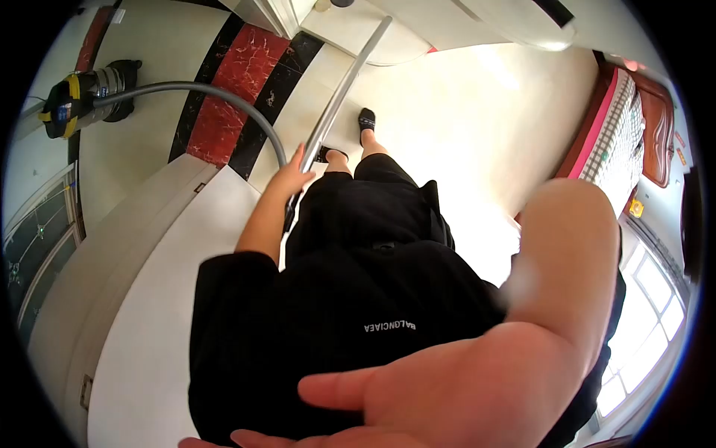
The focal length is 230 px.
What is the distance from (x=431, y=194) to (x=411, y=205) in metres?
0.105

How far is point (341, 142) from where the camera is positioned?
3.620ft

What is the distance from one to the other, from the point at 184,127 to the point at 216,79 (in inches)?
12.65

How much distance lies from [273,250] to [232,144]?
94.3cm

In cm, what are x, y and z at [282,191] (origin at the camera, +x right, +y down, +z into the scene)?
(-13.6, -6.6, 44.5)

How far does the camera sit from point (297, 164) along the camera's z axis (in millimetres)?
503

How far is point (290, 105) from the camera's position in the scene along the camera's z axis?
3.258 ft

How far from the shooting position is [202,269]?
1.085ft

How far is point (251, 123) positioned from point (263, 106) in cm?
11.4

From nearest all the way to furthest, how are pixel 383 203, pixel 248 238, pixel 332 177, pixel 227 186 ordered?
pixel 248 238 < pixel 383 203 < pixel 332 177 < pixel 227 186

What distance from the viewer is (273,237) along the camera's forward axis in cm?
40.8

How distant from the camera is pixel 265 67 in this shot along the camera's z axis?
86.1 centimetres

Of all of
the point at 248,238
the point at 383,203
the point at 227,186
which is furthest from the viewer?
the point at 227,186

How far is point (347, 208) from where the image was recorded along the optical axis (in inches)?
17.13

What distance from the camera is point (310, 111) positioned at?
39.15 inches

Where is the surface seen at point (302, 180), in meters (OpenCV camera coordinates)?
(-0.104, -0.097, 0.487)

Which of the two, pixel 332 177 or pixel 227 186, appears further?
pixel 227 186

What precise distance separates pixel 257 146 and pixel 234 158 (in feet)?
0.534

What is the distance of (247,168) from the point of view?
114.6cm

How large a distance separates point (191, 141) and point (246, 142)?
0.343m

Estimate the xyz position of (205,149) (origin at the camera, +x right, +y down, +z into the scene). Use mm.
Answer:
(-806, -417, 1036)
